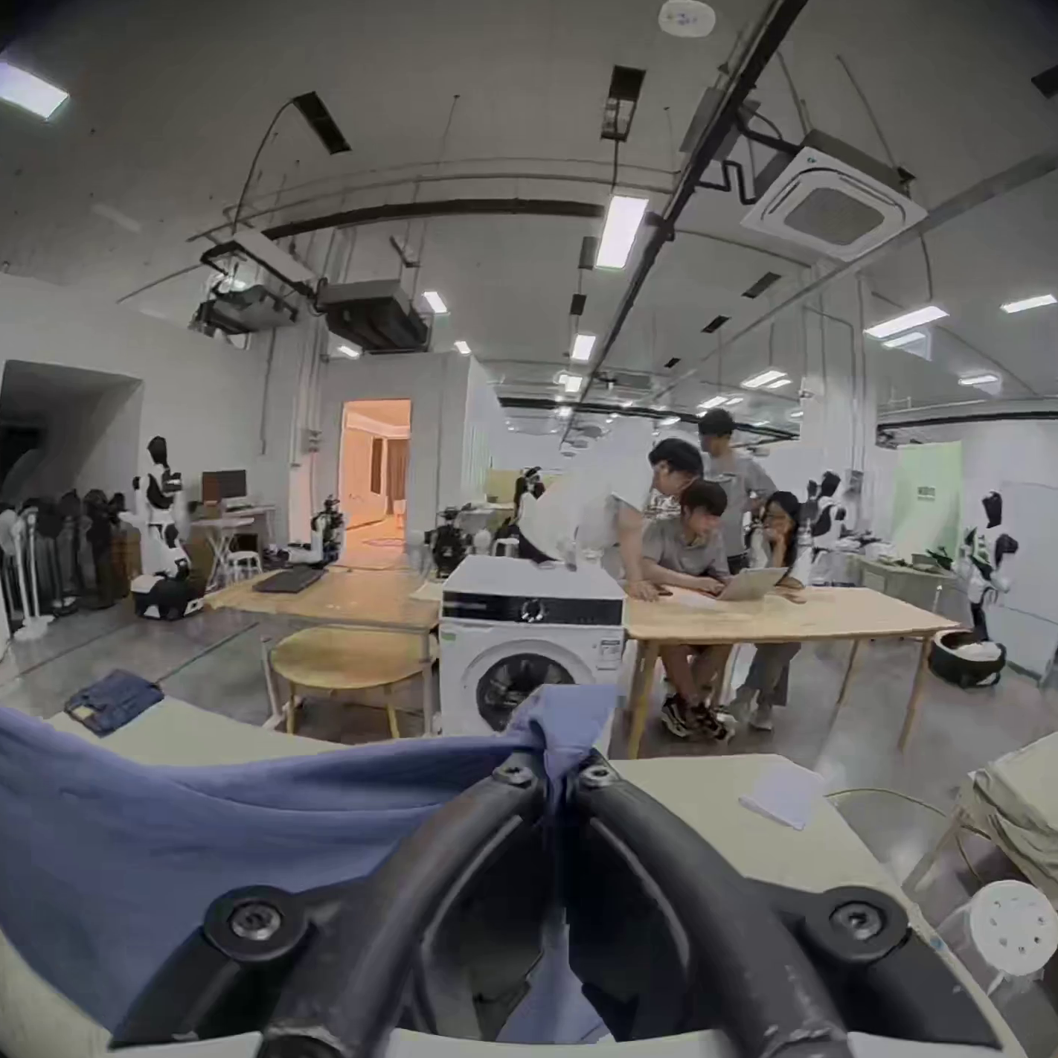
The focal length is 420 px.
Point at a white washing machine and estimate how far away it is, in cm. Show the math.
Position in the image: (522, 626)
Edge pixels: (440, 644), (622, 647)
Apparent span = √((622 − 440)² + (647 − 644)²) = 182 px
Physical span ≈ 57.9 cm
Distance from the camera = focal length × physical span / apparent span = 420 × 57.9 / 182 = 133.6 cm
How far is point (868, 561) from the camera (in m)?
3.554
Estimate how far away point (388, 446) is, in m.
6.091
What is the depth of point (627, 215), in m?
2.558
